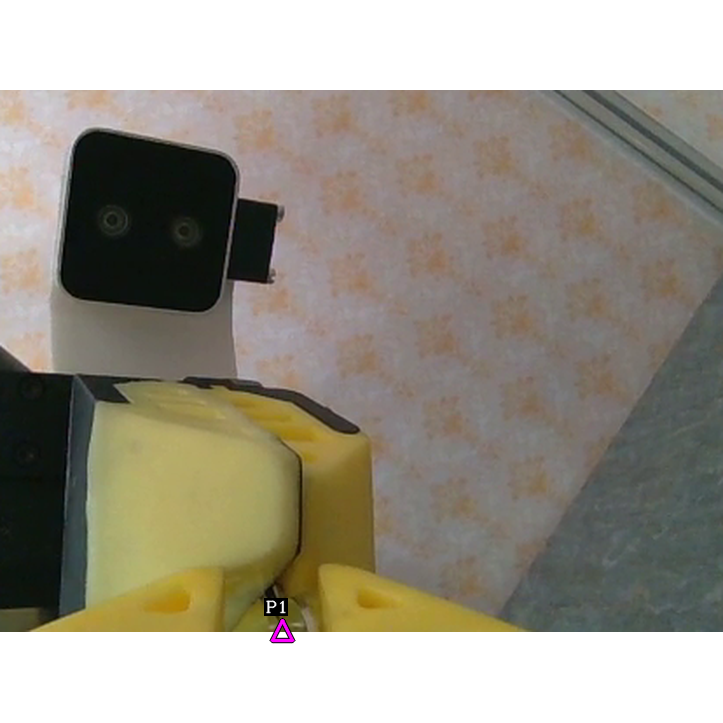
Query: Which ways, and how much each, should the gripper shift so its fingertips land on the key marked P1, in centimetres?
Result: Right by 0.1 centimetres, down by 0.8 centimetres, forward by 0.1 centimetres
